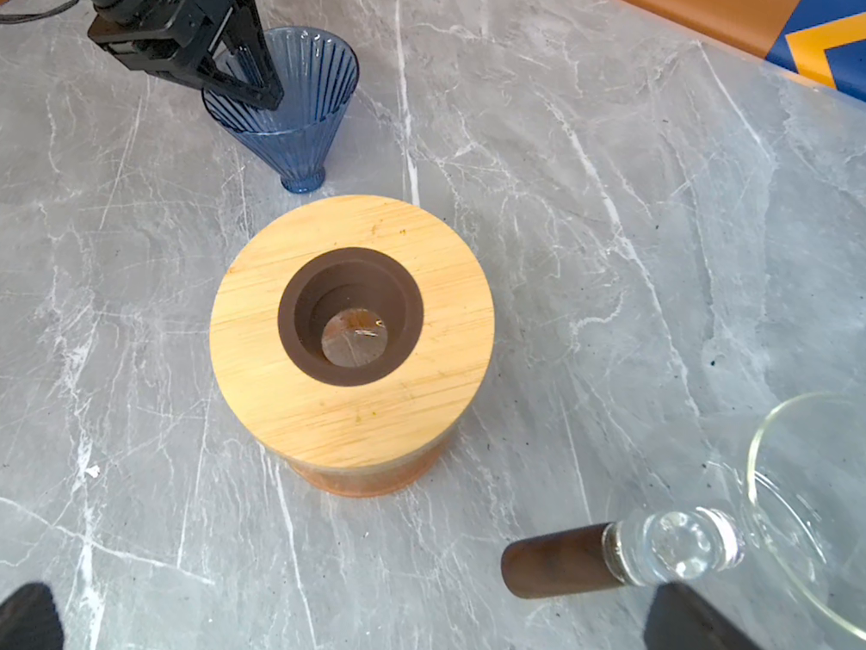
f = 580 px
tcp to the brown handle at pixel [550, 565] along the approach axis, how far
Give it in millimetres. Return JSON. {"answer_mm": 93}
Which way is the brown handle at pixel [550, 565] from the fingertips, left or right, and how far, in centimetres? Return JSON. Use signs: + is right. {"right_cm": 7.6}
